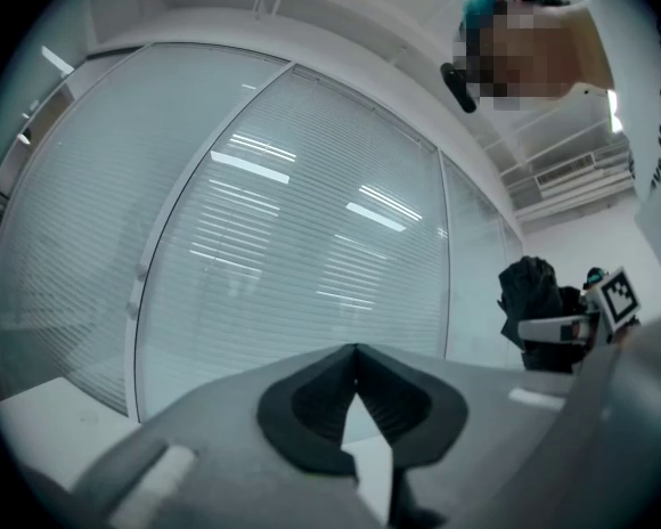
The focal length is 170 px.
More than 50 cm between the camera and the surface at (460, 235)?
Yep

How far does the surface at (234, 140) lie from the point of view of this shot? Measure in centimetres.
It's 54.4 cm away.

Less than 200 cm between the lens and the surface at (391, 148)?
Yep

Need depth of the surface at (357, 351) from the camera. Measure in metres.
0.100 m, roughly.

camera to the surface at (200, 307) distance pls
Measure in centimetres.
That's 43.0 cm.

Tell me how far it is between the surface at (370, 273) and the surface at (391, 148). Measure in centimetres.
They're about 83.0 cm apart.

